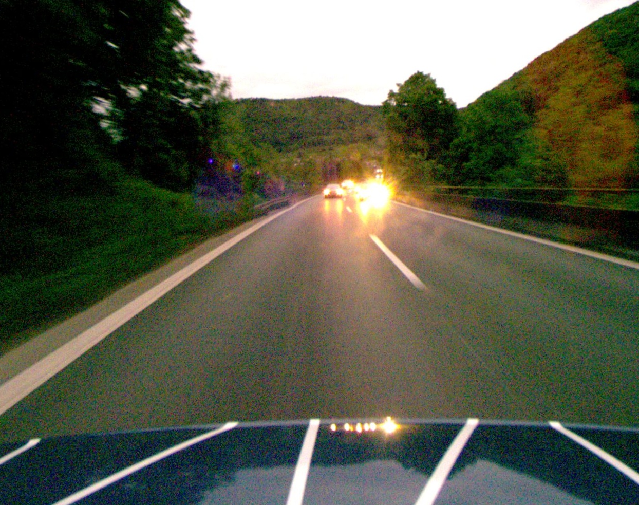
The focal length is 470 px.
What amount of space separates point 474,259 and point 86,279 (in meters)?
7.09

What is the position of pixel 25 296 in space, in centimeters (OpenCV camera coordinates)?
(-410, 59, 665)

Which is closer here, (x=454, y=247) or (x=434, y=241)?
(x=454, y=247)

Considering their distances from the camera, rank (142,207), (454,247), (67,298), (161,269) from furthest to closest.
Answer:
(142,207) → (454,247) → (161,269) → (67,298)

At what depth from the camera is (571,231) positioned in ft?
34.3

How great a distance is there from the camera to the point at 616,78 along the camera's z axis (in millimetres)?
43243

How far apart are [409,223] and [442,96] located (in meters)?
51.4

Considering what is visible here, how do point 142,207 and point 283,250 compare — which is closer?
point 283,250

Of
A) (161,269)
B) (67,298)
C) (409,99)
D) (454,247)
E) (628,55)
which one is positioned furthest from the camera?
(409,99)

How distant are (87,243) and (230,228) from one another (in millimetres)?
5679

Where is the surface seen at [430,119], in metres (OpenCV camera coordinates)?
(15.32, -18.26, 62.84)

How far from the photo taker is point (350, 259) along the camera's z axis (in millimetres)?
9799

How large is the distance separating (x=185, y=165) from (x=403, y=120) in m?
43.8

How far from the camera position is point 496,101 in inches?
1770

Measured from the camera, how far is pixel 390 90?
67224 mm

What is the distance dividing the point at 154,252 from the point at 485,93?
148 ft

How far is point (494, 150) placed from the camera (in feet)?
151

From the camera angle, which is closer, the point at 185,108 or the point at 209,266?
the point at 209,266

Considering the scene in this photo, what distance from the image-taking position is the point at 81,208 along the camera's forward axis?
43.6ft

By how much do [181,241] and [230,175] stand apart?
32653 mm

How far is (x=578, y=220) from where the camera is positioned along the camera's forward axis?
1034cm

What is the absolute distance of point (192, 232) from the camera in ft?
41.7

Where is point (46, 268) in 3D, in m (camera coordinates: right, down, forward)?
(-5.03, 0.28, 8.70)
